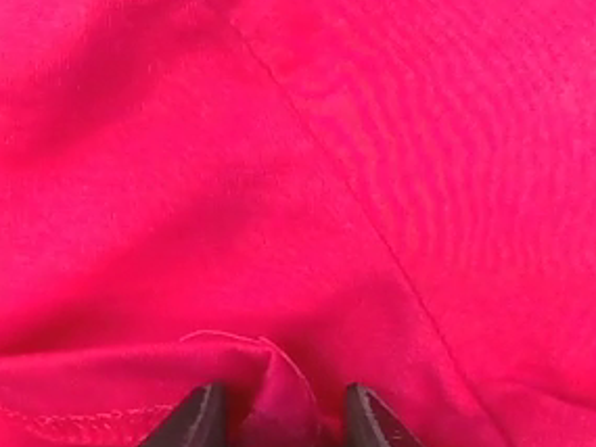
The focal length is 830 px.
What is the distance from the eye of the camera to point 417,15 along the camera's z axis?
145 mm

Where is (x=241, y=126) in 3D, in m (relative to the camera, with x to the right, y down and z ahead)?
(-0.010, -0.017, 0.151)

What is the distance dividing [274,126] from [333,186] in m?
0.015

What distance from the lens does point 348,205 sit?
5.89 inches

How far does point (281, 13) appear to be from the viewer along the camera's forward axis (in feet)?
0.479

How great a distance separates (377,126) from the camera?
14.8cm

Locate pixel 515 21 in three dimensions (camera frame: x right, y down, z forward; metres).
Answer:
(0.037, -0.034, 0.144)

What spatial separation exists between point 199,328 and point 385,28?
6.5cm

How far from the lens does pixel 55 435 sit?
163 millimetres

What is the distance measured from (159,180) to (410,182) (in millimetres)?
46

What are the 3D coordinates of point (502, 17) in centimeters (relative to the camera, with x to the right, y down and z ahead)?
(3.5, -3.5, 14.4)

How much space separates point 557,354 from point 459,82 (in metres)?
0.052

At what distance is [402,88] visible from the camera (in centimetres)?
14.7

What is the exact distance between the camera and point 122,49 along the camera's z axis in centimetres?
14.8

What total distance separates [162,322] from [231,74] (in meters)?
0.049

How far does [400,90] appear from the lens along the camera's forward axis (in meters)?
0.147

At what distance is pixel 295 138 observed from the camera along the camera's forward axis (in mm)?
150
